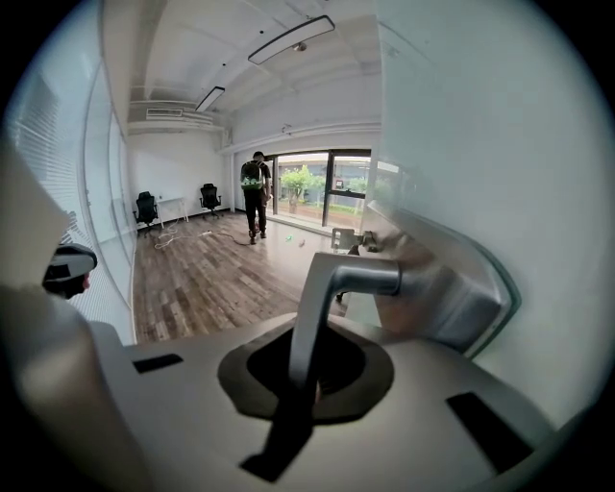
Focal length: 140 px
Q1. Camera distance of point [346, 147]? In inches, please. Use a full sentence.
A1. From the viewpoint of this photo, point [346, 147] is 99.7 in away.

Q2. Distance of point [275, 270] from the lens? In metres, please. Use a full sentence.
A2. The estimated depth of point [275, 270] from the camera is 1.923 m.

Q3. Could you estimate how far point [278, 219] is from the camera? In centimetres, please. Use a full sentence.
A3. Point [278, 219] is at a depth of 405.4 cm.

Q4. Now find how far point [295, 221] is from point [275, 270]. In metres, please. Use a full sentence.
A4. The straight-line distance between point [275, 270] and point [295, 221] is 2.140 m.

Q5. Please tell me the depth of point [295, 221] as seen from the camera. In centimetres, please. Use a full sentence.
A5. Point [295, 221] lies at roughly 383.2 cm from the camera.

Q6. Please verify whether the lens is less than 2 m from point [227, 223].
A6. nope

